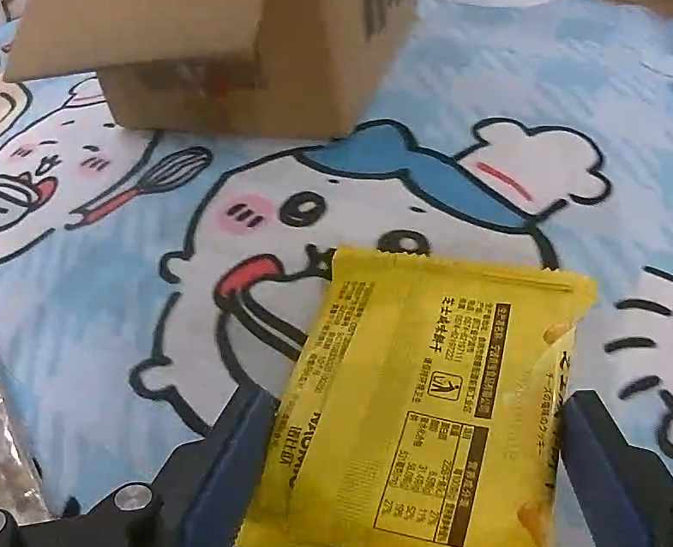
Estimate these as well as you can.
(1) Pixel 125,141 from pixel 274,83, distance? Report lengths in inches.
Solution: roughly 4.0 in
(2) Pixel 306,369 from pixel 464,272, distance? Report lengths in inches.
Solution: roughly 2.0 in
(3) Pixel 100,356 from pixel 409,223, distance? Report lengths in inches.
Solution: roughly 4.7 in
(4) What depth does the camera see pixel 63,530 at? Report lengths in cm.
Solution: roughly 7.2 cm
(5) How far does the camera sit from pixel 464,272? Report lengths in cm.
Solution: roughly 14.2 cm
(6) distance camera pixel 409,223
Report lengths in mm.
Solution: roughly 186 mm
